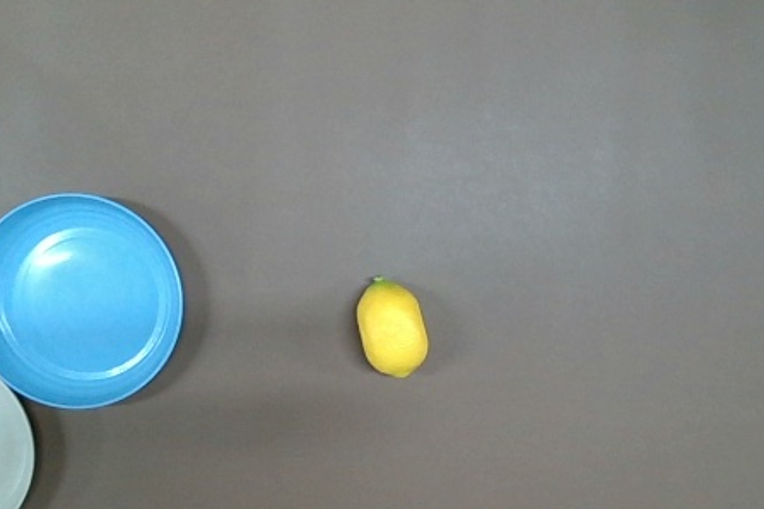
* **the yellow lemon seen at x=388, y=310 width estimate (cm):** 5.4
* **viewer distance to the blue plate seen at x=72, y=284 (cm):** 61.9
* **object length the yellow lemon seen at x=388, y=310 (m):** 0.090
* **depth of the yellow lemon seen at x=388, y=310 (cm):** 57.7
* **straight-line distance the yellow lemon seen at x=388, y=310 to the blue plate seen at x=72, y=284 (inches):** 11.8
